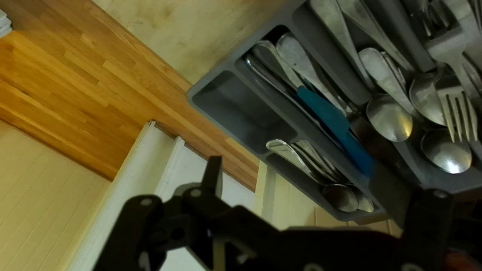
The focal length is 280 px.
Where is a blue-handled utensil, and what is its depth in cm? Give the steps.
Pixel: (333, 120)
Edge pixels: (332, 133), (347, 120)
Apparent size = √((347 − 332)² + (133 − 120)²) = 20 px
Actual size ≈ 2.3 cm
Distance = focal length × actual size / apparent size = 280 × 2.3 / 20 = 32.2 cm
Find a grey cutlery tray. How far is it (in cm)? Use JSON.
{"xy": [241, 109], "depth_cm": 33.5}
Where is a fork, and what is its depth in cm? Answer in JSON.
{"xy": [457, 109], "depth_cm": 26.5}
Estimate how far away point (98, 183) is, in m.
2.24
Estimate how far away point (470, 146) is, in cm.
29.8
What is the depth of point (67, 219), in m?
2.00
